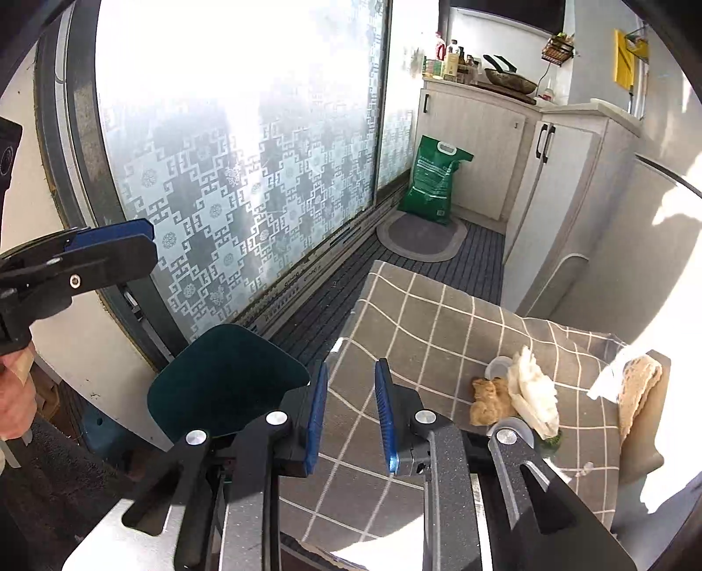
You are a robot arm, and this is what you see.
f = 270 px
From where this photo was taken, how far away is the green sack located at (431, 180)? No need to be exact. 1.19 meters
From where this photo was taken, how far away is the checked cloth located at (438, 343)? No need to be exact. 0.22 meters
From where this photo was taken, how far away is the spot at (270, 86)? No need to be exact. 0.40 meters
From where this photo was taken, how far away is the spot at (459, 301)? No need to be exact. 0.24 meters
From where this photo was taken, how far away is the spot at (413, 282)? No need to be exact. 0.25 meters
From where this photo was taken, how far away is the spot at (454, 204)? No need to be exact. 1.33 meters
